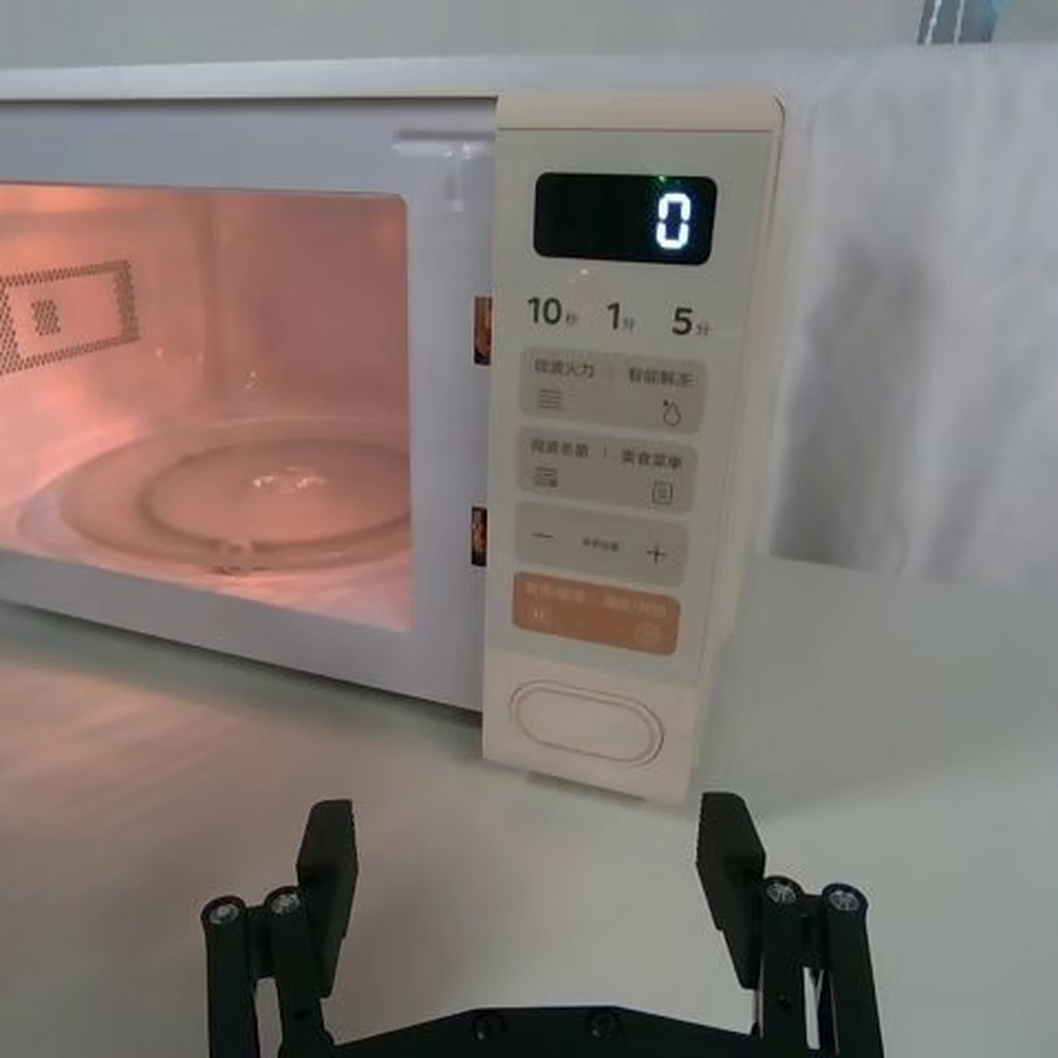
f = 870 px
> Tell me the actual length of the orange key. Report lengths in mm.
58
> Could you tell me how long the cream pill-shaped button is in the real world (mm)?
59
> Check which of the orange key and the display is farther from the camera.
orange key
